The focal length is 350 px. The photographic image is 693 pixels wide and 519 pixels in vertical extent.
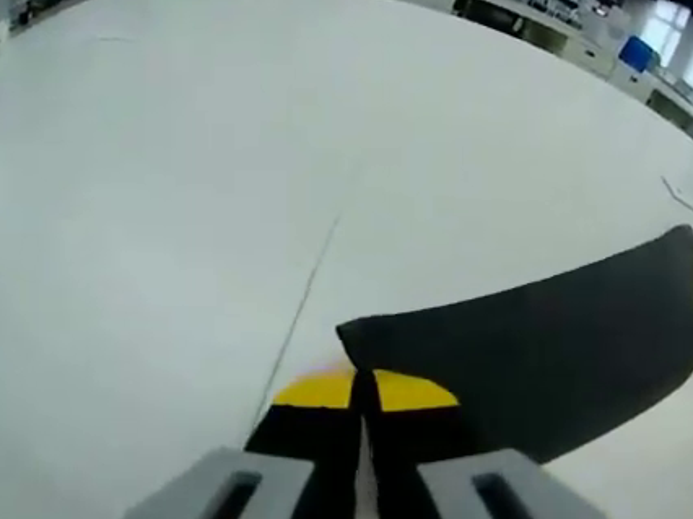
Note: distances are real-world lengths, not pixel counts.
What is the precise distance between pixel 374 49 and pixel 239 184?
33.8 centimetres

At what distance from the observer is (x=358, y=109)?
301mm

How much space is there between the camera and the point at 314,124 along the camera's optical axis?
27.6 centimetres

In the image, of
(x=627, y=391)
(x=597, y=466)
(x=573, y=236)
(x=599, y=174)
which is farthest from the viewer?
(x=599, y=174)

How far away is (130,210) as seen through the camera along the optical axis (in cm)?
19.4

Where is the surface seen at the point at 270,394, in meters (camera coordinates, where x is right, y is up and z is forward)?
(-0.034, -0.061, 0.144)

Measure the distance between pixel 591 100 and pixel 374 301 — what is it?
66.4 cm

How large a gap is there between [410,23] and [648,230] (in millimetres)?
587

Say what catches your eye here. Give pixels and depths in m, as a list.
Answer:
- large white table [150, 171]: 0.218 m
- dark grey sleeve [540, 350]: 0.165 m

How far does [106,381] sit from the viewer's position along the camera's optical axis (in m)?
0.130

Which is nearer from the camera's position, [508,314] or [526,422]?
[526,422]

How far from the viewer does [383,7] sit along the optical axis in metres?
0.651

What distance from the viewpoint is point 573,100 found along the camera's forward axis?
1.531 ft

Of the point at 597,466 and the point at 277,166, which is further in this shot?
the point at 277,166

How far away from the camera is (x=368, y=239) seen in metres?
0.206

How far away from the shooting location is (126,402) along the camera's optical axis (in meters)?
0.127

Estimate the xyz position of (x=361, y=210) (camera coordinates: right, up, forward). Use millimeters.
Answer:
(10, 32, 221)

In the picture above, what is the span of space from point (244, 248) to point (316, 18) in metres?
0.530
